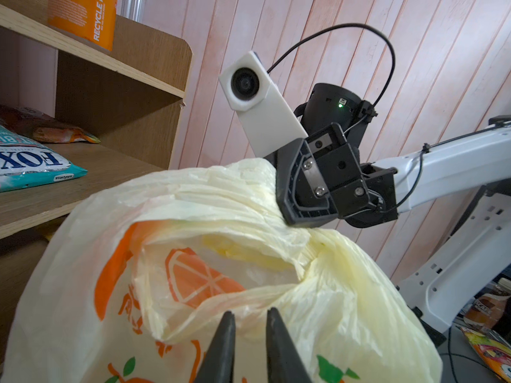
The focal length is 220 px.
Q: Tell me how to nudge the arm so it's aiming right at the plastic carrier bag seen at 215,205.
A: left by 0.016 metres / up by 0.035 metres
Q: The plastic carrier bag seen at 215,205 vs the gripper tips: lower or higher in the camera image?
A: higher
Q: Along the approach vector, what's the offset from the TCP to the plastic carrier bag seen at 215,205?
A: 0.036 metres
